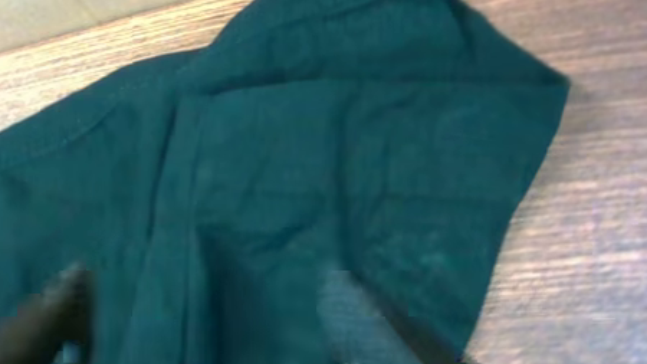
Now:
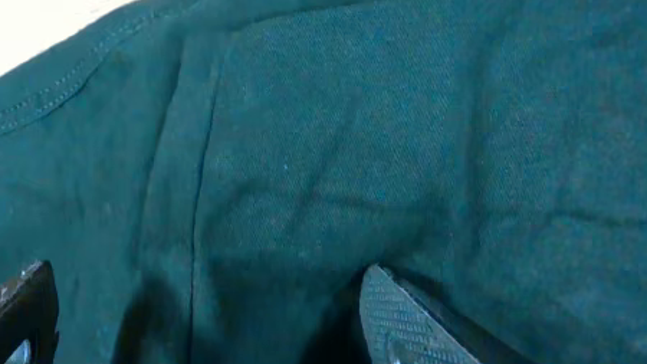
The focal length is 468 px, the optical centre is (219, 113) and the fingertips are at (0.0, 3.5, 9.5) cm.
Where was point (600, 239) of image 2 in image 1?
[405, 210]
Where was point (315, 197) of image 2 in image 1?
[255, 192]
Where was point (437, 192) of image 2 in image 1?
[321, 187]
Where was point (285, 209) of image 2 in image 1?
[236, 198]
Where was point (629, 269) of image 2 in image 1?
[418, 226]
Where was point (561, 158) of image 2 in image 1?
[383, 167]
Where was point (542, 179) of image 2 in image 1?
[374, 178]
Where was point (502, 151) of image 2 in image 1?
[353, 164]
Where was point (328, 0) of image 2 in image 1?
[262, 69]
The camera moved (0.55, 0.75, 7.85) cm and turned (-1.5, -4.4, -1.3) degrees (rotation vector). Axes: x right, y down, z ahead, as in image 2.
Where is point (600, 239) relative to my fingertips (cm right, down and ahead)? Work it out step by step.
Same point in image 1: (405, 210)
Lens distortion: small
With the camera's turn undone = (405, 210) rotated by (1.5, 4.4, 1.3) degrees = (445, 205)
Parallax in x = 445 - 600 = -155 px
Pixels from centre = 445 - 219 = 226 px
Depth = (focal length · move right - pixels from centre · move ahead) / parallax = (468 · 0.55 - 226 · 7.85) / (-155) = (257.4 - 1774.1) / (-155) = -1516.7 / (-155) = 9.8 cm
Right of the camera = (x - centre x) · depth / focal length = (600 - 219) · 9.8 / 468 = 8.0 cm
Down from the camera = (y - centre y) · depth / focal length = (239 - 113) · 9.8 / 468 = 2.6 cm
Offset = (right, down, depth) - fingertips = (8.0, 2.6, 9.8) - (0.0, 3.5, 9.5) = (8.0, -0.9, 0.3) cm
Is that point where the fingertips would close? no
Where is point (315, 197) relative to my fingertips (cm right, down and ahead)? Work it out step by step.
Same point in image 1: (255, 192)
Lens distortion: small, but there's too little parallax to triangulate reliably
Depth ≈ 11.8 cm
Right of the camera = (x - centre x) · depth / focal length = (315 - 219) · 11.8 / 468 = 2.4 cm
Down from the camera = (y - centre y) · depth / focal length = (197 - 113) · 11.8 / 468 = 2.1 cm
Offset = (right, down, depth) - fingertips = (2.4, 2.1, 11.8) - (0.0, 3.5, 9.5) = (2.4, -1.4, 2.3) cm
Is that point where the fingertips would close? no
